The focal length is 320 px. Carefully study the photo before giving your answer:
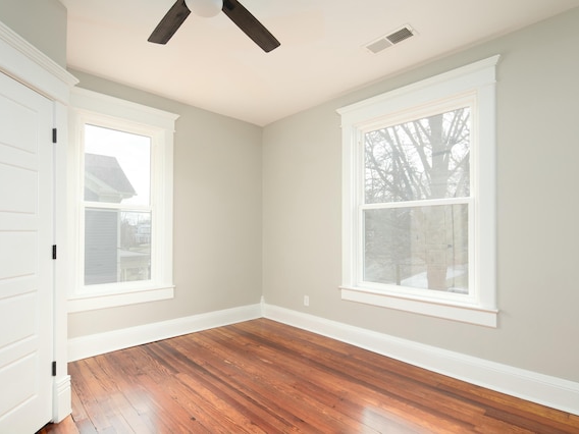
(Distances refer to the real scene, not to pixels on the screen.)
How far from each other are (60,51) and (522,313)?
3926 mm

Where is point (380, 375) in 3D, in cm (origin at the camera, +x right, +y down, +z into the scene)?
(81, 140, 285)

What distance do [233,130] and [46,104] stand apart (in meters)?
2.62

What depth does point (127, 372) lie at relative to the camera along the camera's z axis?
292 centimetres

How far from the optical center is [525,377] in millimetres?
2453

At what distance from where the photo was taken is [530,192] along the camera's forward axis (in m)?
2.49

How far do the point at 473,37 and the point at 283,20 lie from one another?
158 cm

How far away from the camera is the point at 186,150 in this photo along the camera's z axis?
4.10 metres

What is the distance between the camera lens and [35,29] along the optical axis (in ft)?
6.84

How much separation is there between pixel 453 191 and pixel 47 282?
331 centimetres

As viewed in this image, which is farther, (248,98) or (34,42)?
(248,98)

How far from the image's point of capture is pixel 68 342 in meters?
3.15

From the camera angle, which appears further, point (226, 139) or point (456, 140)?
point (226, 139)

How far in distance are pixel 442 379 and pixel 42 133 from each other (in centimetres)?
356

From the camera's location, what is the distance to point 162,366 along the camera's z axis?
3053 millimetres

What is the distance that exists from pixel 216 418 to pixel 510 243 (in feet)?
8.43

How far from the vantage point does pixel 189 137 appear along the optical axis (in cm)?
414

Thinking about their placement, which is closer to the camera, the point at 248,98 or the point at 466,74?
the point at 466,74

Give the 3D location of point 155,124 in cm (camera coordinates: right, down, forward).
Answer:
(-157, -108, 382)

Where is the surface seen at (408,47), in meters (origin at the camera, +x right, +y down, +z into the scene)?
(1.04, -1.49, 2.84)

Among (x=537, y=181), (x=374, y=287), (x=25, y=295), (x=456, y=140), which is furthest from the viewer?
(x=374, y=287)

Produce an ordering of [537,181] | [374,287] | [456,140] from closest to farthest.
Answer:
1. [537,181]
2. [456,140]
3. [374,287]

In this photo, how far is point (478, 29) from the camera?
2569 mm
